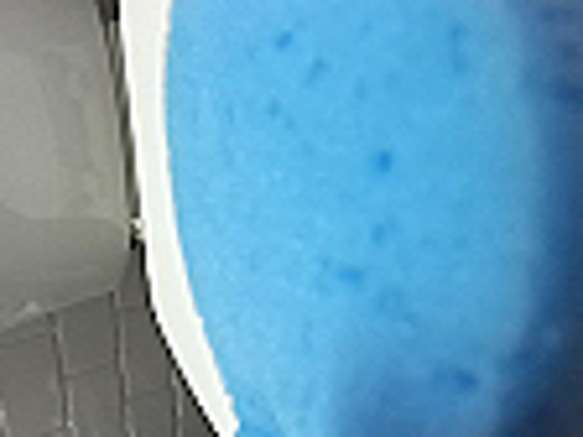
For the spot at (111, 319) and the spot at (80, 117), whose distance to the camera is larger? Reply in plain English.
The spot at (111, 319) is the farther one.
From where this photo was taken, how far away is the spot at (59, 195), in millimeters? Reply in plain English.
Roughly 435 mm.
Let me know the depth of the spot at (85, 184). (Unit: millimeters) Reply in plain English.
I'd estimate 443 mm.
how far away is the spot at (96, 273) from the camera in this shot
(Unit: millimeters) Reply in plain English.
About 500 mm from the camera.
how far is the spot at (101, 132) from the spot at (59, 195) in real life
(Unit: millimeters) Reply in plain English.
roughly 70 mm
